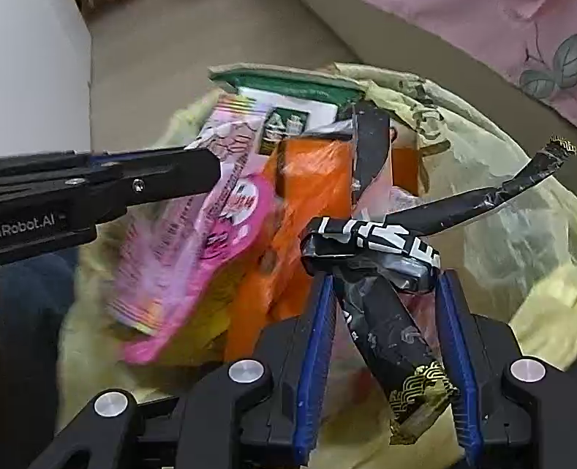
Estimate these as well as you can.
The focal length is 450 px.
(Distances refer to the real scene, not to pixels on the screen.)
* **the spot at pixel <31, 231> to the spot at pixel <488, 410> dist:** 117 millimeters
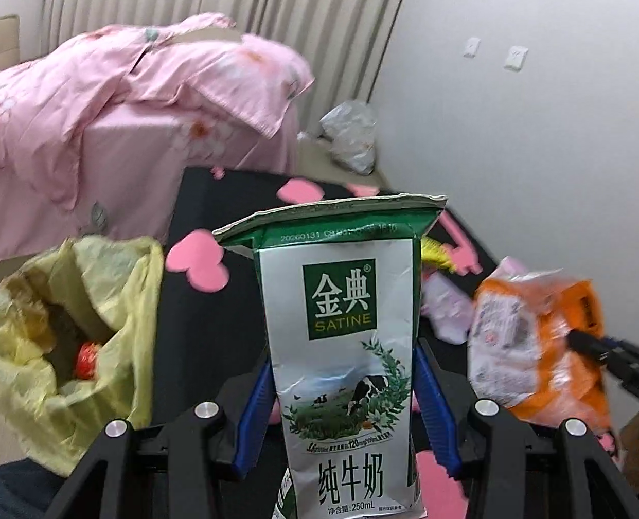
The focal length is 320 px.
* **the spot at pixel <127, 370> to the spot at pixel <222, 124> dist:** 405 millimeters
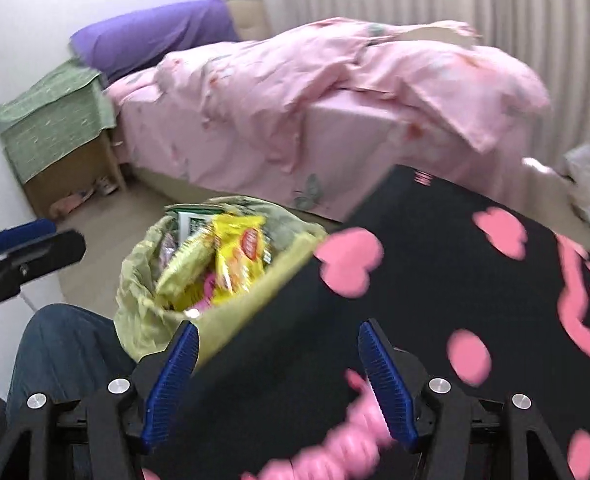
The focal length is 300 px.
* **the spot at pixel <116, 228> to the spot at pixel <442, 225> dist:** 1452 millimeters
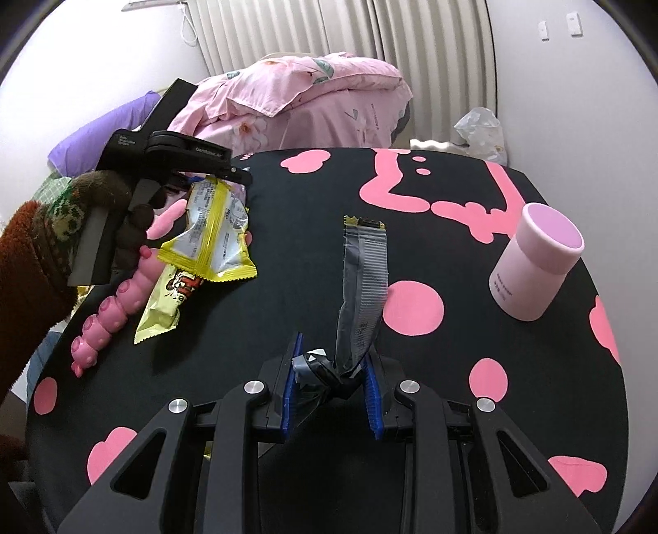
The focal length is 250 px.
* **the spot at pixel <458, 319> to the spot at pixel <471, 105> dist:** 2143 millimeters
